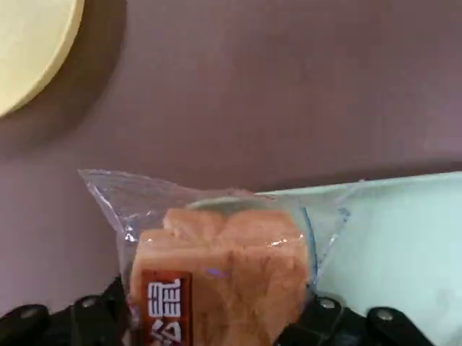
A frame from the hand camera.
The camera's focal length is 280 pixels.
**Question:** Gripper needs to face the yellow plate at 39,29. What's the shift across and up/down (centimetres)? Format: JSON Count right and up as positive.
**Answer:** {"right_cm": -9.8, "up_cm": 13.2}

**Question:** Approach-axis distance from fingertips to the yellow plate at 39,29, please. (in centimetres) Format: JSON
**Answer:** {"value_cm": 1.2}

